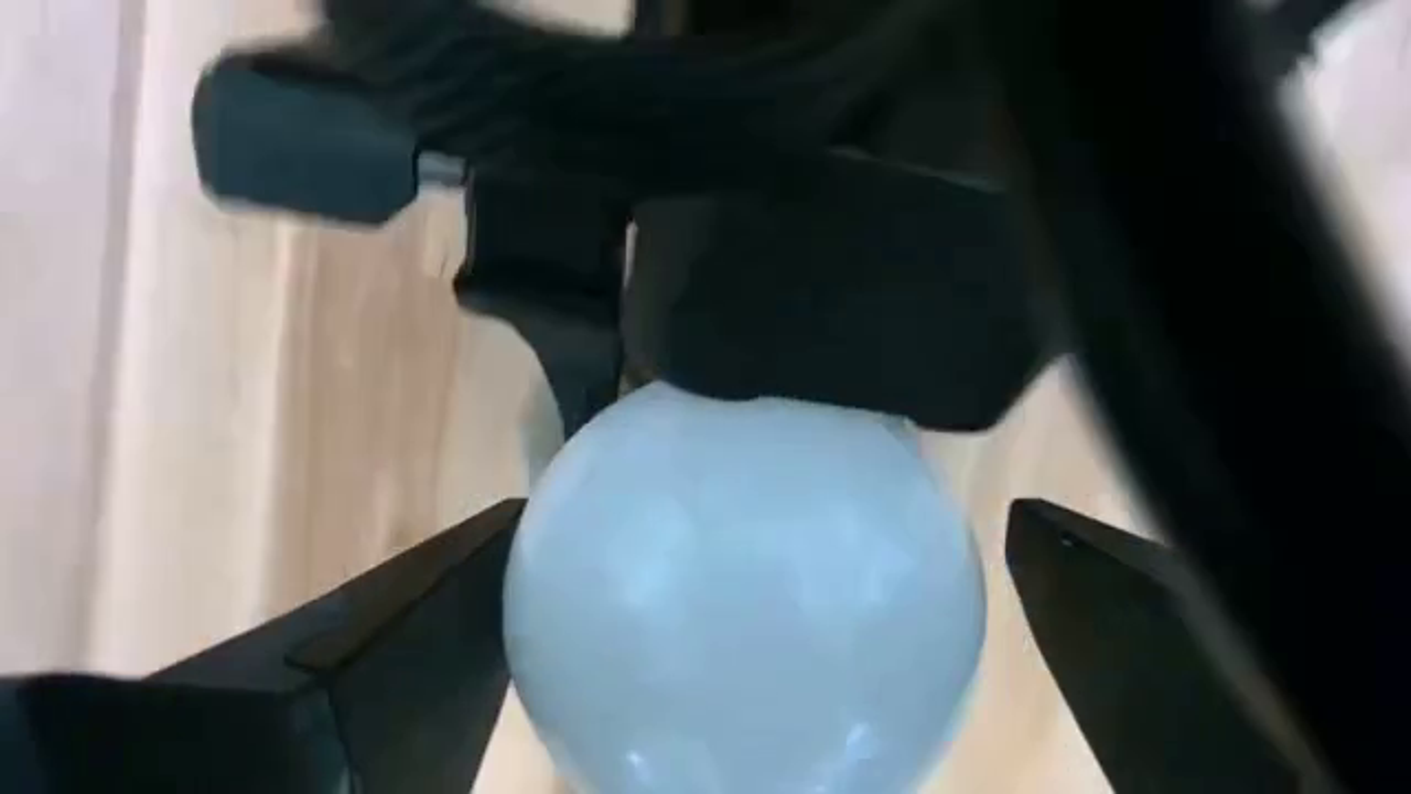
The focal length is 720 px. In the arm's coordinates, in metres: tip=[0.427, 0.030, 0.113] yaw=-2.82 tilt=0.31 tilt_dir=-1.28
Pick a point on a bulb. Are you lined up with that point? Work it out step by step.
Bulb: at (746, 585)
Spot straight below the gripper: (782, 523)
Error right in the picture ~ -0.008 m
Error up in the picture ~ -0.001 m
Picture right, in the arm's axes = (cos(yaw), sin(yaw)) = (cos(-2.82), sin(-2.82)) = (-0.949, -0.316)
Picture up, in the arm's axes = (-sin(yaw), cos(yaw)) = (0.316, -0.949)
Move = error right * picture right + error up * picture up = -0.008 * (-0.949, -0.316) + (-0.001) * (0.316, -0.949) = (0.007, 0.003) m
Target = tip + move = (0.427, 0.030) + (0.007, 0.003) = (0.434, 0.033) m
Length of the move = sqrt(0.007**2 + 0.003**2) = 0.008 m
Lined up (within 0.02 m)? 0.008 < 0.02, so yes
